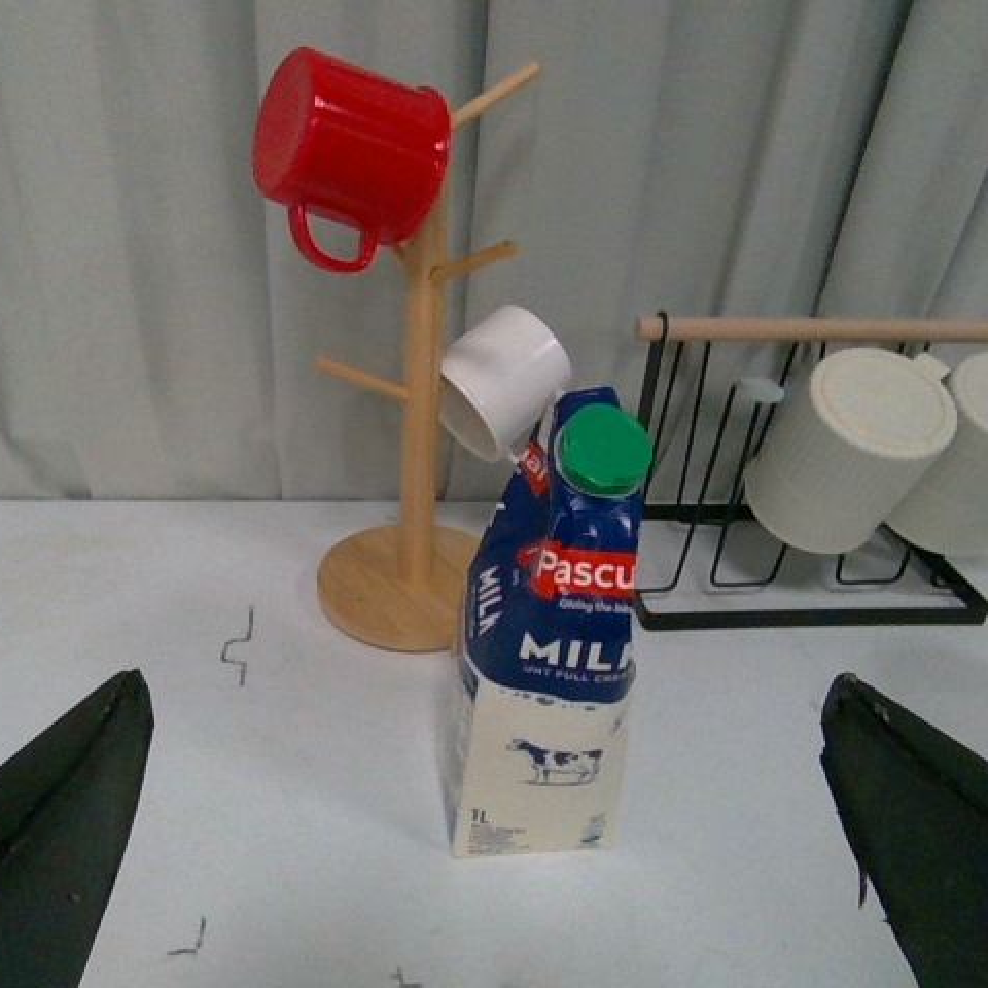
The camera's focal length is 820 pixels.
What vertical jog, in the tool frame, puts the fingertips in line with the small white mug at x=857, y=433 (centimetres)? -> For the arm to point straight at the small white mug at x=857, y=433, its up/down shift in the end effector's frame is 10.6 centimetres down.
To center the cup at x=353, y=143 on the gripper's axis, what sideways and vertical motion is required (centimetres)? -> The in-plane displacement from the gripper axis to the cup at x=353, y=143 amounts to 2.8 centimetres left and 2.9 centimetres up.
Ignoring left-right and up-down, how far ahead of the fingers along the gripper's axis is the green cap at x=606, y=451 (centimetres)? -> That'd be 16.6 centimetres.
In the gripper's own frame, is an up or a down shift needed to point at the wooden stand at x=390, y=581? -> To aim directly at the wooden stand at x=390, y=581, the end effector must shift, in its own frame, down.
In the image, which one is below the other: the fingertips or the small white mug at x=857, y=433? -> In the image, the fingertips are below the small white mug at x=857, y=433.
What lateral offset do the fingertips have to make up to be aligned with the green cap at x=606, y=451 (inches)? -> Looks like 2.4 inches right.
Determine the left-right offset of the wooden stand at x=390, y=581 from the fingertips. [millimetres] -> Roughly 13 millimetres left for the wooden stand at x=390, y=581.
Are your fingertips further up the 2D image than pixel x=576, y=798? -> Yes.
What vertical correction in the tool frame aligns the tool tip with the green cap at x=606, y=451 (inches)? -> The up/down offset of the green cap at x=606, y=451 from the tool axis, in gripper coordinates, is 2.0 inches down.
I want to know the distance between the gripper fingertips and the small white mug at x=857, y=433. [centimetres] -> Distance is 39.2 centimetres.
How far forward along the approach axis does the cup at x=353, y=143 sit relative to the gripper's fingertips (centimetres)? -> Still 30.6 centimetres.
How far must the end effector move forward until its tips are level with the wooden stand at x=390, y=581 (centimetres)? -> I'd say 35.5 centimetres.
